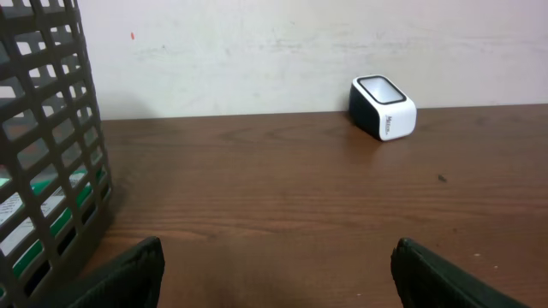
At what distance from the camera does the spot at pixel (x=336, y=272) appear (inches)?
10.8 inches
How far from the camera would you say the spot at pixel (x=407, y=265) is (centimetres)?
8.5 centimetres
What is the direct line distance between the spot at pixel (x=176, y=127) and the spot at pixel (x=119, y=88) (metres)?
0.136 metres
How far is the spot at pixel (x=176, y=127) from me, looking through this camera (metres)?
0.549 metres
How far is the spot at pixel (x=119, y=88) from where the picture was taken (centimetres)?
54.4 centimetres
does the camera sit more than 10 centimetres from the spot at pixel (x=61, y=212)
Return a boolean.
True
